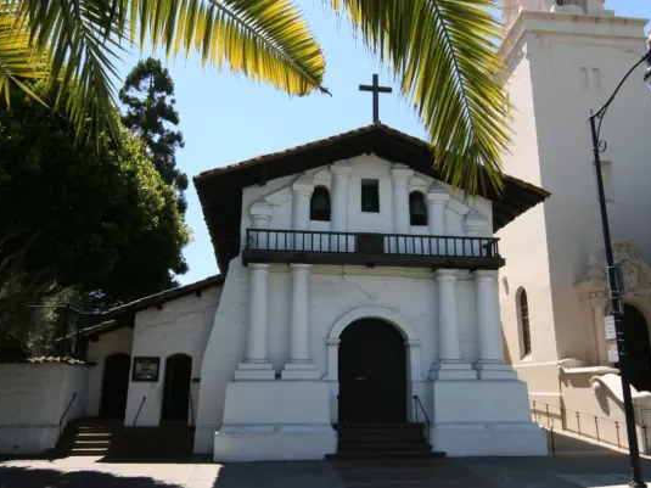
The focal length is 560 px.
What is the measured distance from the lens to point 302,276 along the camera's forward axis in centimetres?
1427

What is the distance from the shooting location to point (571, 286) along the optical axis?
18.5 metres

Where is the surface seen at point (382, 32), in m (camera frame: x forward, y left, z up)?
(3.94, -0.41, 1.51)

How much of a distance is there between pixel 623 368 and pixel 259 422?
7.88 meters

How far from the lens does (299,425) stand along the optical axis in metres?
13.1

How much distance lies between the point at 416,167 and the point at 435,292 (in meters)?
3.70

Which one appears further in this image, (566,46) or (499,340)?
(566,46)

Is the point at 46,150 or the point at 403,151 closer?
the point at 46,150

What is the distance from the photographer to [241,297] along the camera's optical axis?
47.6 ft

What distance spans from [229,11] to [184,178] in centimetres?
2671

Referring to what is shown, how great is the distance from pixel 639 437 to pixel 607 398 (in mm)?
1318

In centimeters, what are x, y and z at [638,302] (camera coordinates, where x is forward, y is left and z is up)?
(1857, -1059, -198)

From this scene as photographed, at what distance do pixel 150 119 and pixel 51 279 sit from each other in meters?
18.8

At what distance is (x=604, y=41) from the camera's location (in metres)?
21.5

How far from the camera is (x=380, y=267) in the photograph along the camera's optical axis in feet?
48.4

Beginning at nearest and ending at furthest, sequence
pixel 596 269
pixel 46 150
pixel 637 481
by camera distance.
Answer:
1. pixel 637 481
2. pixel 46 150
3. pixel 596 269

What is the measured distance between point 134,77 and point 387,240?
22.7 m

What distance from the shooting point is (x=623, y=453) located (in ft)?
45.2

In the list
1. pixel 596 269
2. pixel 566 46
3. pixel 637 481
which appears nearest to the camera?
pixel 637 481

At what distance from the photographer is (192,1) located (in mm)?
4576

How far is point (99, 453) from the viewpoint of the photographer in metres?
14.2

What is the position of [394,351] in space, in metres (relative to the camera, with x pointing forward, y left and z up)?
(14.77, -1.85, -2.86)

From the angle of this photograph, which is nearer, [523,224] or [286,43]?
[286,43]
